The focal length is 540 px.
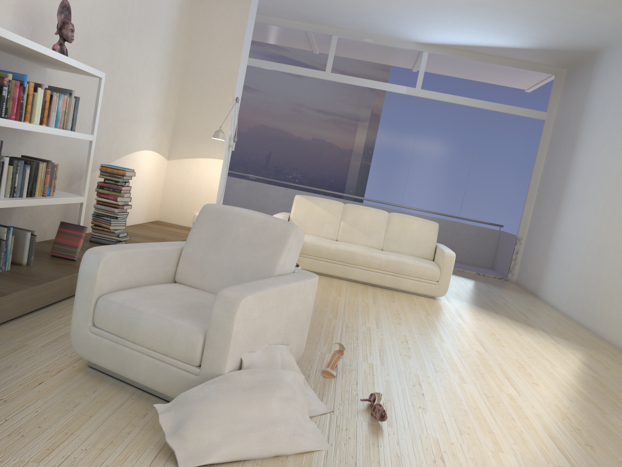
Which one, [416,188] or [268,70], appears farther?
[268,70]

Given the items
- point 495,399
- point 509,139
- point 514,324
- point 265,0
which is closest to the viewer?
point 495,399

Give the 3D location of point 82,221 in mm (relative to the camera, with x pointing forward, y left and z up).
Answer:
(4084, 1734, 90)

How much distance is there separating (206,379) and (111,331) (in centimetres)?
56

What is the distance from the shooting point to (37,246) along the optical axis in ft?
13.8

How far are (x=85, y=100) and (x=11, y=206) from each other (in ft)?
5.74

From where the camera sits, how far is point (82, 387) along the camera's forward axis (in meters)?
2.40

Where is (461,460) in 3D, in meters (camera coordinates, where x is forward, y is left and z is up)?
(2.42, -0.67, -1.02)

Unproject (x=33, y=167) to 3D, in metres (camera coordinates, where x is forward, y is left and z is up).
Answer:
(3.45, 1.78, 0.42)

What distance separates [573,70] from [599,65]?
1006 millimetres

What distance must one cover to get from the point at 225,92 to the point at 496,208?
5005 mm

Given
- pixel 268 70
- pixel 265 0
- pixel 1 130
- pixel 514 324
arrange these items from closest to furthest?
1. pixel 1 130
2. pixel 514 324
3. pixel 265 0
4. pixel 268 70

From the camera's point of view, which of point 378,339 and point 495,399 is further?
point 378,339

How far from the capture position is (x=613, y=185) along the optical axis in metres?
6.31

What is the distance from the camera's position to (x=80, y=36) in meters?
4.38

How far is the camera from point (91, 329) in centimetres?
257

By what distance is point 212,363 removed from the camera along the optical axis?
228 cm

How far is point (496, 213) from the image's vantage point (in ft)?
29.8

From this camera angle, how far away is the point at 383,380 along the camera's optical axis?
3.22m

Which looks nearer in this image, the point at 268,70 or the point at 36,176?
the point at 36,176

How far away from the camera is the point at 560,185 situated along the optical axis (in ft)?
26.1

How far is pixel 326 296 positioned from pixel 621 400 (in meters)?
2.55

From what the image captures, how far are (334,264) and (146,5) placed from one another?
133 inches
